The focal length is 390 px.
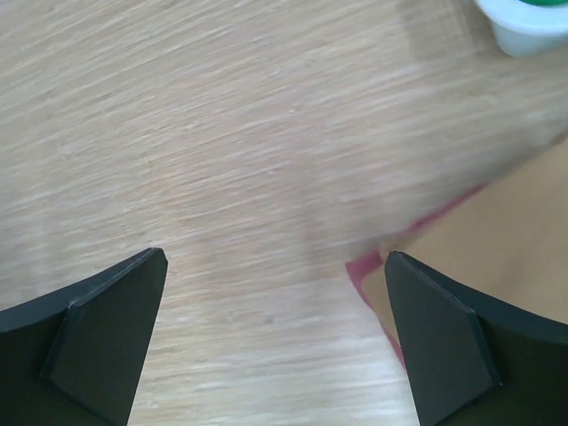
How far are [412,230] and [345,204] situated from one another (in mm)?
56

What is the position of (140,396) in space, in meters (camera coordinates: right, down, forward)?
(-0.132, 0.169, 0.349)

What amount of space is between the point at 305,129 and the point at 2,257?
37.0 centimetres

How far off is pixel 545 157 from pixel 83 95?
17.18 inches

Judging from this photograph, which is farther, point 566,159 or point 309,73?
point 309,73

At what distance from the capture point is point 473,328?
0.08 metres

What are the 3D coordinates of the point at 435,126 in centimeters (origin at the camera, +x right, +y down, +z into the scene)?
(11.7, -6.7, 30.0)

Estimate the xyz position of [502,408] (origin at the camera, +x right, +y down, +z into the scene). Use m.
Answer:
(0.042, 0.037, 0.073)

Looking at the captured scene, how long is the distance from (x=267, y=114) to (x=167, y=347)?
229 mm

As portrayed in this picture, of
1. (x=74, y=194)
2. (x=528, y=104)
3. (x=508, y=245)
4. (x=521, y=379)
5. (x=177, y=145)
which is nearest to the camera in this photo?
(x=521, y=379)

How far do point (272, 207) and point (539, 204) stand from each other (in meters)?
0.19

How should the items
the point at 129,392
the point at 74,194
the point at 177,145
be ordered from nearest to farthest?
the point at 129,392, the point at 177,145, the point at 74,194

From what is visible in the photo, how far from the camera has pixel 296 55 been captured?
34.5 centimetres

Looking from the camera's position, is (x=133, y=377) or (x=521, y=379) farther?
(x=133, y=377)

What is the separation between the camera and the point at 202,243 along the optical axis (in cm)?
35.0

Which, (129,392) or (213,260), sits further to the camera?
(213,260)

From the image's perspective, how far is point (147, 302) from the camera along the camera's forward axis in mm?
133

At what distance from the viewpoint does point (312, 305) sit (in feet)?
1.02

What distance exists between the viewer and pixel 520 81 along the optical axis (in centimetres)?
28.4

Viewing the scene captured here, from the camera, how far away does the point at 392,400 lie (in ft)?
0.93

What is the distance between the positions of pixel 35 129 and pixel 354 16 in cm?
36.9

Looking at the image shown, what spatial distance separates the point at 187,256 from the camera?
1.158ft

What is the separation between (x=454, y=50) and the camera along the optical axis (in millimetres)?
302
